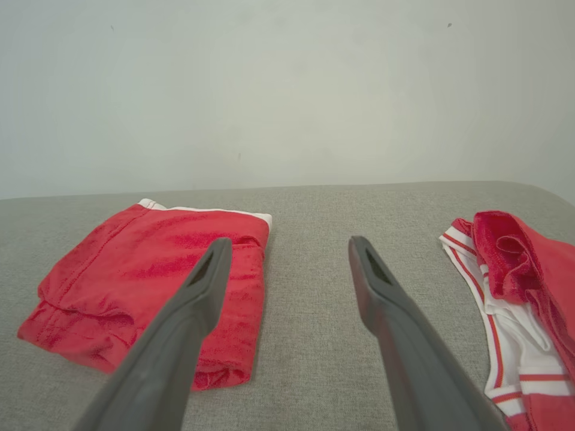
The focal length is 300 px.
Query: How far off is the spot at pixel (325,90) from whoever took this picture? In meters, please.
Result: 0.54 metres.
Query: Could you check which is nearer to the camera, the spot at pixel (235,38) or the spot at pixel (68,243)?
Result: The spot at pixel (68,243).
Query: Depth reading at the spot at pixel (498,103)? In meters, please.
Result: 0.52 metres.
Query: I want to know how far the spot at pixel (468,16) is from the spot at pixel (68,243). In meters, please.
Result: 0.67 metres.
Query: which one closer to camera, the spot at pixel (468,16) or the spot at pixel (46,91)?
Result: The spot at pixel (468,16).
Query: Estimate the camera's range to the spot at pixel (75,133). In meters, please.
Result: 0.64 metres.
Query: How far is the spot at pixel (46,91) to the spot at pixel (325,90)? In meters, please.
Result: 0.56 metres.
